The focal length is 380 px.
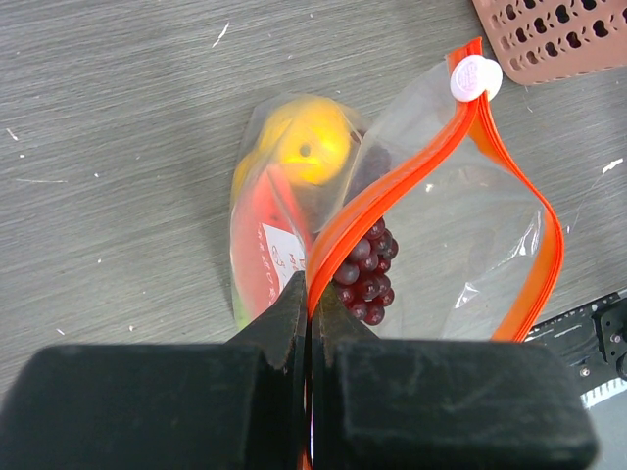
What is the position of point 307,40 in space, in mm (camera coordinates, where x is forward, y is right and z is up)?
(346, -6, 178)

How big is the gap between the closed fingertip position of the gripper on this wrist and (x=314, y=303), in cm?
3.9

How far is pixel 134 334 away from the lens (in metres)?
0.344

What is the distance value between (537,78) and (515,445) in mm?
428

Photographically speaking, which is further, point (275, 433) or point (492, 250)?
point (492, 250)

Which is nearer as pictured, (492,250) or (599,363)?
(492,250)

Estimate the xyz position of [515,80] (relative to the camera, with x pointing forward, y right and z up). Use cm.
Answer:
(38.6, 20.5, 15.9)

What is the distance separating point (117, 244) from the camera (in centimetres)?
33.1

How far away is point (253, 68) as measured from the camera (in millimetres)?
339

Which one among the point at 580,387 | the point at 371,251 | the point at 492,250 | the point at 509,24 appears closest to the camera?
the point at 371,251

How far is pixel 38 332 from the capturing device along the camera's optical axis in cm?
32.5

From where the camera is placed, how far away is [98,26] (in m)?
0.308

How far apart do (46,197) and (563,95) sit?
0.519 meters

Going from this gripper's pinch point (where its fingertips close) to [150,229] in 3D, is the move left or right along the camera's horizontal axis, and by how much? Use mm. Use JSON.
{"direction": "left", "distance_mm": 141}

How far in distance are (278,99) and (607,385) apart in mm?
523

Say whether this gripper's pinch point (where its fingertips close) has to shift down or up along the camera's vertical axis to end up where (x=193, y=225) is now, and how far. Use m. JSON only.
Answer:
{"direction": "up", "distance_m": 0.027}

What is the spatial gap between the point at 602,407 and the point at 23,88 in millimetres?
705

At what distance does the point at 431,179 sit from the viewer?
1.286 feet

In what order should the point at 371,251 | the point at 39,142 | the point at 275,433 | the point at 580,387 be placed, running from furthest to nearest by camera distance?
the point at 580,387, the point at 39,142, the point at 371,251, the point at 275,433

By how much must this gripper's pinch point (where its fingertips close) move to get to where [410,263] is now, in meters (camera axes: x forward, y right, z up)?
(0.247, 0.103, -0.011)

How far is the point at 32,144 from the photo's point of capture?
30.7 centimetres

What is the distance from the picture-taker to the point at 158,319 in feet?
1.138

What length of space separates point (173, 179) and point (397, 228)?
0.218m

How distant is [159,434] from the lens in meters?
0.030

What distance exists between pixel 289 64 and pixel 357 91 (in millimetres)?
68

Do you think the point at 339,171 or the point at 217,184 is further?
the point at 217,184

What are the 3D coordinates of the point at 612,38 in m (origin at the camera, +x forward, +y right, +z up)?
(0.278, 0.218, 0.145)
